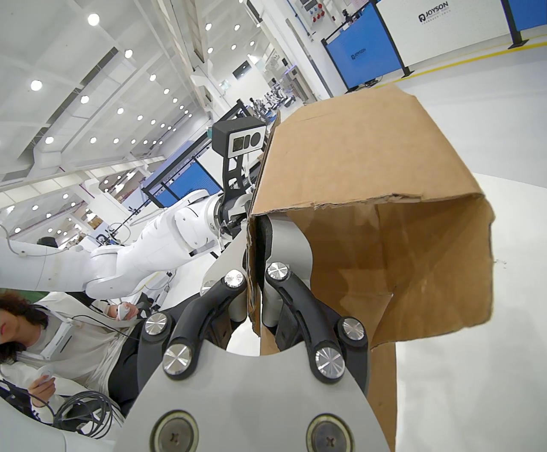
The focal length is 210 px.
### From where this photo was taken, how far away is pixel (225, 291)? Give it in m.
0.080m

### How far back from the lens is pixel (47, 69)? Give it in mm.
2903mm

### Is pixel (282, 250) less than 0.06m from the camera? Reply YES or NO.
NO

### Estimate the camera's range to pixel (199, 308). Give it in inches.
2.9in

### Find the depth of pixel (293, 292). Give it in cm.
7.7cm

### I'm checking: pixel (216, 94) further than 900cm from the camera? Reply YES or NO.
NO

